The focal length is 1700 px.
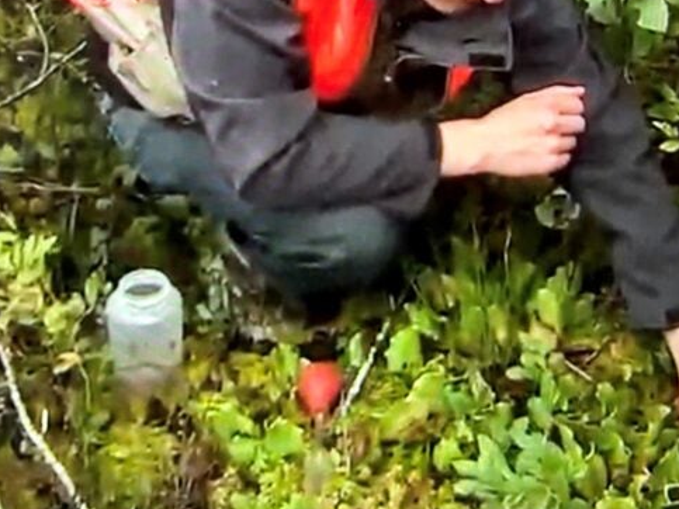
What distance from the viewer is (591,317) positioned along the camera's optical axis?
4.07 feet

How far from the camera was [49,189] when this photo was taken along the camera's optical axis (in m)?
1.12

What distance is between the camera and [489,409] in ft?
3.95

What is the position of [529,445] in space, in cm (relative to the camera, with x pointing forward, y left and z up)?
(120, -13, -13)

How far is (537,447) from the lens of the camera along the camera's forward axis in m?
1.20

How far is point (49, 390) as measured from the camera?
111 cm

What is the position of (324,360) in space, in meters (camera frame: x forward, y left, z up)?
(1.18, 0.01, -0.07)

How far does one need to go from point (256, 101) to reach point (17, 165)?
0.16 meters

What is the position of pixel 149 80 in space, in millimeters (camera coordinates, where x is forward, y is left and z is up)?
(1124, 126, 115)

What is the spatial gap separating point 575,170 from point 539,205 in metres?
0.04

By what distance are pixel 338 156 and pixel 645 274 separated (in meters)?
0.26

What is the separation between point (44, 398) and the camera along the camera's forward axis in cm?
111

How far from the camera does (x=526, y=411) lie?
1216 mm

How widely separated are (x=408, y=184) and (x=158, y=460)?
0.25 metres

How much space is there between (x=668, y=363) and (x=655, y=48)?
0.23 m

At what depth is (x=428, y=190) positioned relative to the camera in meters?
1.18

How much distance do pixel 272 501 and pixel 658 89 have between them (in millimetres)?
416

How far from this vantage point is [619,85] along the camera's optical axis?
4.07 feet
